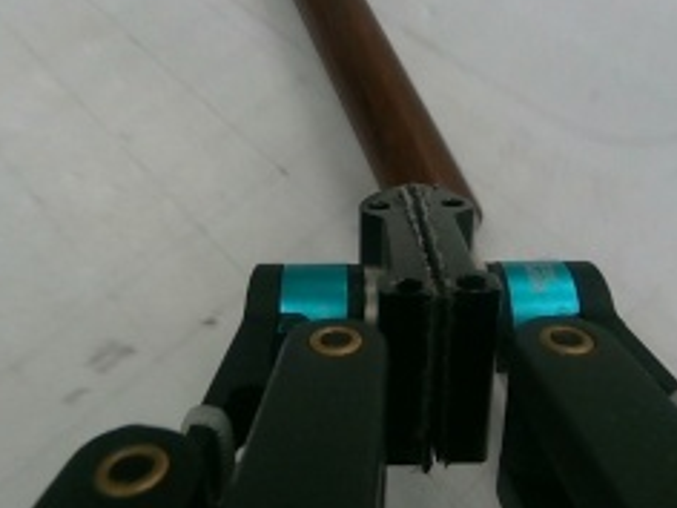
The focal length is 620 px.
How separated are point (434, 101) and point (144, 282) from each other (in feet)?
0.26

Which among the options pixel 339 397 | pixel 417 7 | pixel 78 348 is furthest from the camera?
pixel 417 7

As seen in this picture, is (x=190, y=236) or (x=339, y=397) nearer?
(x=339, y=397)

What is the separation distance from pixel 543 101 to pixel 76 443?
124 millimetres

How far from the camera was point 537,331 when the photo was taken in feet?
0.23

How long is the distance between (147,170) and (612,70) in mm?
116

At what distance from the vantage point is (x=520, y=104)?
0.15 m

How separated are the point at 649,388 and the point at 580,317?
0.02m

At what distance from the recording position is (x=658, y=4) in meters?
0.16

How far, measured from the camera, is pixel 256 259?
13.2 cm

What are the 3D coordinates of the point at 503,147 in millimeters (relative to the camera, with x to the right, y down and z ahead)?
(38, -24, 141)

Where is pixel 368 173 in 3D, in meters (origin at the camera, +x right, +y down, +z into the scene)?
(0.007, -0.018, 0.141)

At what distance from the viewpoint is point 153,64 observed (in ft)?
0.55

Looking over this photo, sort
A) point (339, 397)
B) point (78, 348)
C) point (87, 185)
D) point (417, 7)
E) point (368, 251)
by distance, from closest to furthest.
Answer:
point (339, 397)
point (368, 251)
point (78, 348)
point (87, 185)
point (417, 7)

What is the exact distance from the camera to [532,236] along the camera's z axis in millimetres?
129

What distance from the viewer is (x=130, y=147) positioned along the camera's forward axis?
0.499ft

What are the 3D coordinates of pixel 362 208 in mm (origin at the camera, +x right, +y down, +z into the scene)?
(4, -7, 97)

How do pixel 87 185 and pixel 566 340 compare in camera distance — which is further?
pixel 87 185

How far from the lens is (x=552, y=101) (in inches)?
5.78

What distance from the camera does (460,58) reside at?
0.517 ft

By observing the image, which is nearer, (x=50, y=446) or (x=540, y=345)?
(x=540, y=345)

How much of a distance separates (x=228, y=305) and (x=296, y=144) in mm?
44

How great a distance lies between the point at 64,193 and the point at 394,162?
0.267 feet
